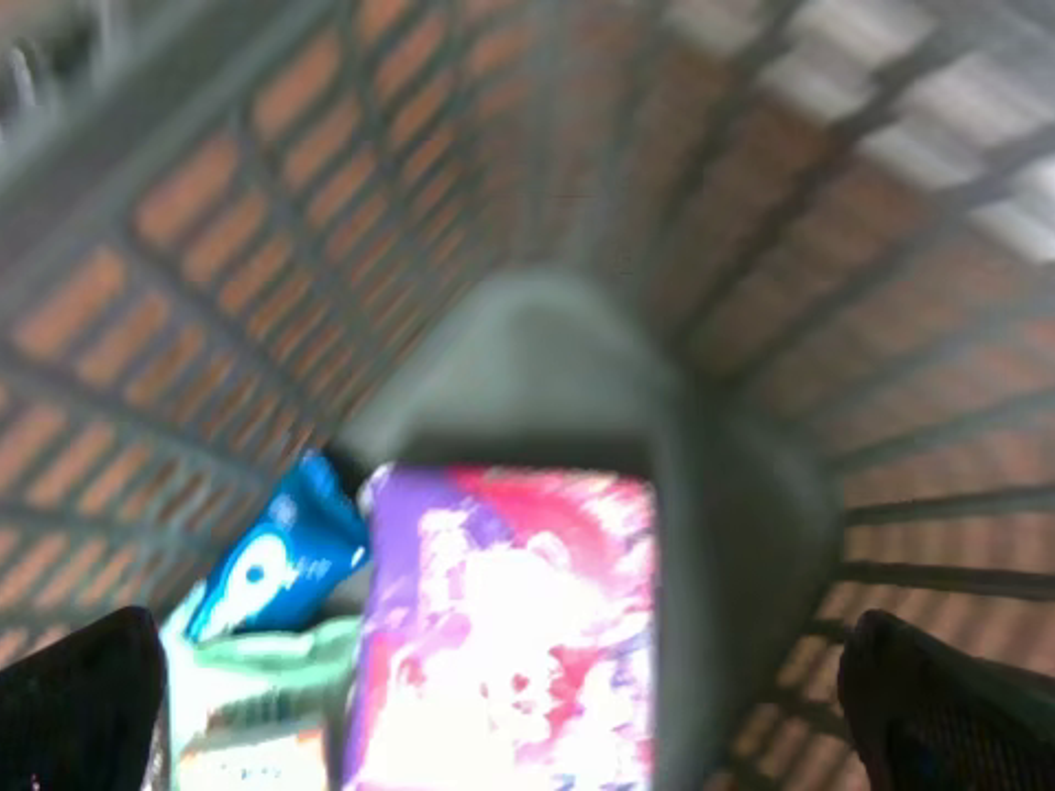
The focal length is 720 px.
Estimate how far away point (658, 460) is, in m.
0.36
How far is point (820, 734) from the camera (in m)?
0.29
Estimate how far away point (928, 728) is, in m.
0.08
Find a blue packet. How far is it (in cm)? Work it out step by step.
Position in the image: (300, 552)
Edge pixels: (242, 537), (324, 600)
Size in the image = sqrt((324 - 242)**2 + (600 - 537)**2) = 103 px
Actual size ~ 4.5 cm
Depth = focal length * actual size / size in the image = 720 * 4.5 / 103 = 31.5 cm
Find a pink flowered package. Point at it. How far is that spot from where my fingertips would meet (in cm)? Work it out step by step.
Where the fingertips would meet: at (491, 647), depth ~ 9.5 cm
Pink flowered package: at (504, 702), depth ~ 27.9 cm
Ahead = object depth - fingertip depth = 27.9 - 9.5 = 18.4 cm
Right of the fingertips ~ 0.3 cm
Down from the fingertips ~ 8.6 cm
Total distance = sqrt(ahead**2 + right**2 + down**2) = sqrt(18.4**2 + 0.3**2 + 8.6**2) = 20.3 cm
